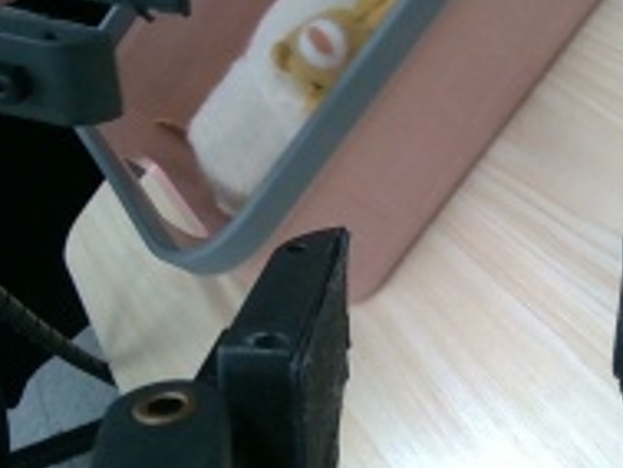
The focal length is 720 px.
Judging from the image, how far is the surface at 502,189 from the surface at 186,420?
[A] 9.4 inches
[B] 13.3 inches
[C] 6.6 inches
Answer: A
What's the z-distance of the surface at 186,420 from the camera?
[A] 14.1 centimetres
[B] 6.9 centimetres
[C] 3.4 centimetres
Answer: B
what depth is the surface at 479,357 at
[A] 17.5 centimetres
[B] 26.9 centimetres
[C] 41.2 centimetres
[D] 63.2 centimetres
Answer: B
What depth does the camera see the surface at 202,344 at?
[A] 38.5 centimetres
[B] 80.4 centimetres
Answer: A
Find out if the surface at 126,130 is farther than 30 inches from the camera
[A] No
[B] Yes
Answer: A
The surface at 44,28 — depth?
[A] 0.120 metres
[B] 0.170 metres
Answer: B
